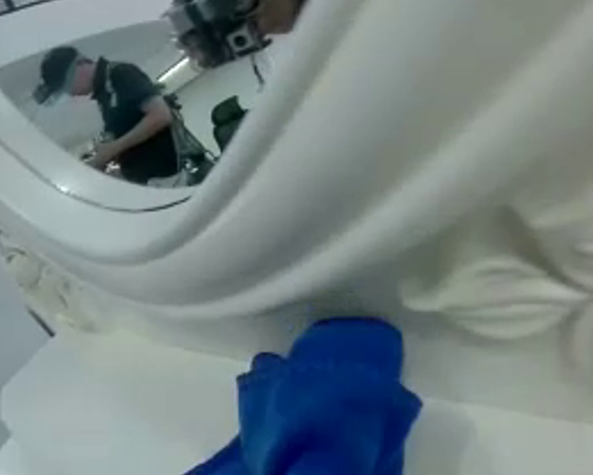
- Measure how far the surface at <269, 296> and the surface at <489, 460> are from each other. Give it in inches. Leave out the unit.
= 3.9
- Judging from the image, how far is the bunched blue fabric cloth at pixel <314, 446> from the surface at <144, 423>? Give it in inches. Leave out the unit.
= 5.9
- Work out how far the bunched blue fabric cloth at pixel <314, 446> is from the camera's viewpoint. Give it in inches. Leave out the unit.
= 3.4
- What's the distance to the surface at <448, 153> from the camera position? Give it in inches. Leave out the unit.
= 2.8
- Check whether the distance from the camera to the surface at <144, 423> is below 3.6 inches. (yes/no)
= no
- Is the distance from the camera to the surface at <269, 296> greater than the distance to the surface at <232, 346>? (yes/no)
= no
